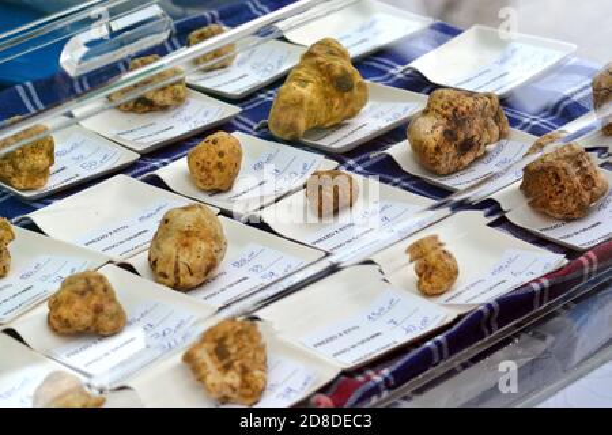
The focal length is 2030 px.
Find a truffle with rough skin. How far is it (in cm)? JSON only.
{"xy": [456, 129], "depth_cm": 125.5}
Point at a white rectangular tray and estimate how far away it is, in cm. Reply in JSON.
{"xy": [279, 385], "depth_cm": 103.6}
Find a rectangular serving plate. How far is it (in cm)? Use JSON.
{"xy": [486, 55], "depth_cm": 136.3}
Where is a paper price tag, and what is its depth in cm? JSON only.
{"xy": [129, 344], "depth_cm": 105.3}
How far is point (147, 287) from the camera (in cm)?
111.5
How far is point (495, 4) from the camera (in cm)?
136.5
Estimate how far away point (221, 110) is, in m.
1.358
